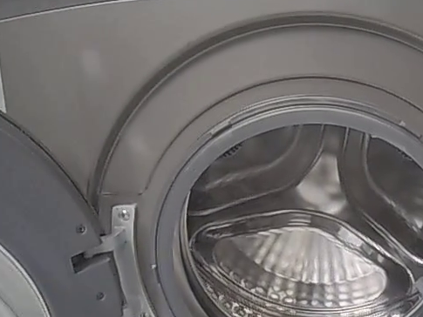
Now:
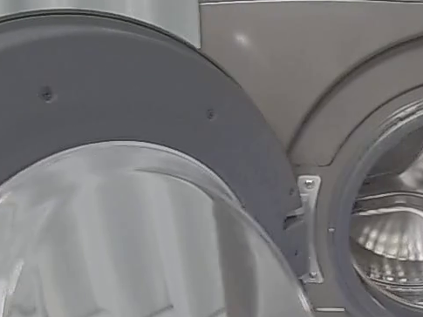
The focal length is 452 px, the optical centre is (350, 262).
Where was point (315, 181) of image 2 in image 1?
[130, 211]
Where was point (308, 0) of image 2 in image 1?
[98, 4]
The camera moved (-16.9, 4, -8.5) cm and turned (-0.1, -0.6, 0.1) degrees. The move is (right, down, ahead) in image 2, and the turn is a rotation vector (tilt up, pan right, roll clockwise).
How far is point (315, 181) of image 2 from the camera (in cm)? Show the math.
Match in image 1: (130, 211)
Lens distortion: too large to triangulate
Depth: about 49.8 cm
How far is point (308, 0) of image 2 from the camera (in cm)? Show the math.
Match in image 1: (98, 4)
Lens distortion: too large to triangulate
Depth: about 40.7 cm
